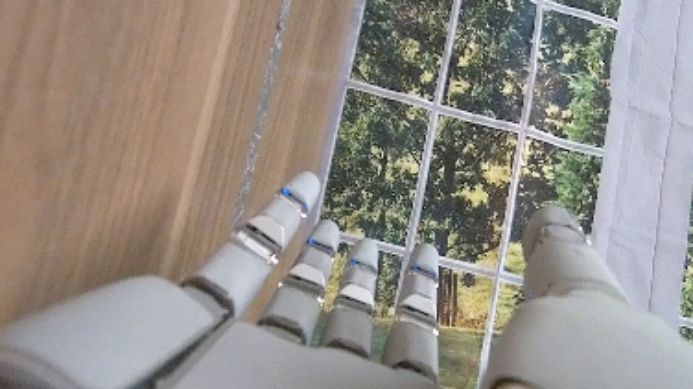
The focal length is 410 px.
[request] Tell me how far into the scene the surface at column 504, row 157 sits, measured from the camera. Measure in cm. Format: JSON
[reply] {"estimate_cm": 57.4}
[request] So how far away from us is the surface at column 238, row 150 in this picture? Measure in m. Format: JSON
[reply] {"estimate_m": 0.279}
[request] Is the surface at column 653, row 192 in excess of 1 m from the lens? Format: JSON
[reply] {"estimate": false}
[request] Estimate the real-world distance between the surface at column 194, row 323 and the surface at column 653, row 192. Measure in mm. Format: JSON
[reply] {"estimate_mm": 686}
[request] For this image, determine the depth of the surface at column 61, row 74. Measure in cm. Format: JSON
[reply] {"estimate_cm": 13.4}
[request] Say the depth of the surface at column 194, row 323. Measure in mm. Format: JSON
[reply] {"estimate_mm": 76}
